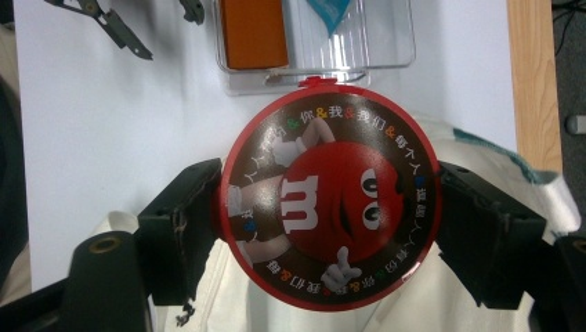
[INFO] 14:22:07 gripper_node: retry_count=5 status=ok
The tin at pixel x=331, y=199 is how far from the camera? I'd say 8.8 cm.
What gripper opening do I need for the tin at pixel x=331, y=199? 6.5 cm
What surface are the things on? They are on a white tabletop with a wooden edge.
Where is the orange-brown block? It is in the clear plastic container.
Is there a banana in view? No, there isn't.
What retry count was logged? 5 retries
